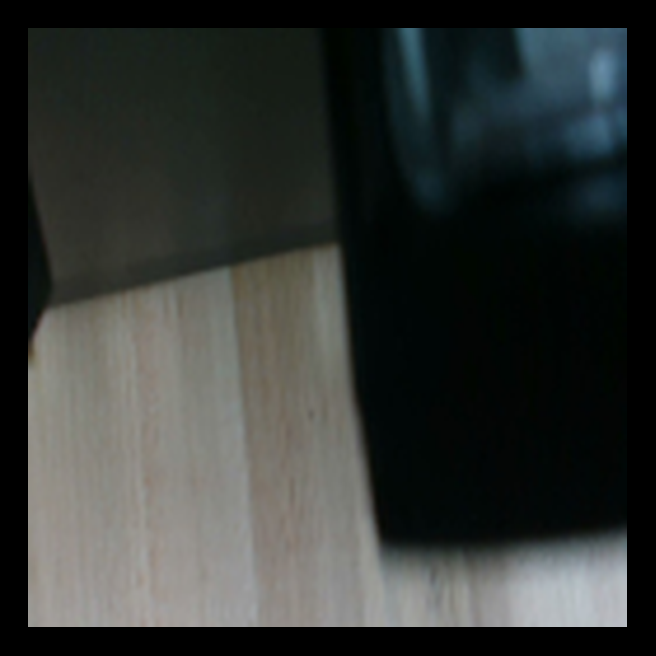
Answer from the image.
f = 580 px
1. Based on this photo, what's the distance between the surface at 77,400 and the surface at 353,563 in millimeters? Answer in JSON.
{"estimate_mm": 90}
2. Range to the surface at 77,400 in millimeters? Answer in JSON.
{"estimate_mm": 176}
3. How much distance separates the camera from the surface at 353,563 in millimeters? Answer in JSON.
{"estimate_mm": 166}
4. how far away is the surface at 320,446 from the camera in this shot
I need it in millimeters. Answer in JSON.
{"estimate_mm": 168}
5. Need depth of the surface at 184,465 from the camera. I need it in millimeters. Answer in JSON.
{"estimate_mm": 171}
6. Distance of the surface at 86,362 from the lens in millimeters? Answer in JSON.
{"estimate_mm": 176}
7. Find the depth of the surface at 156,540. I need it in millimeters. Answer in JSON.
{"estimate_mm": 171}
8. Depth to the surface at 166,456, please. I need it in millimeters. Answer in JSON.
{"estimate_mm": 172}
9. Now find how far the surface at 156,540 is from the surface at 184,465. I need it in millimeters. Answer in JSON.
{"estimate_mm": 18}
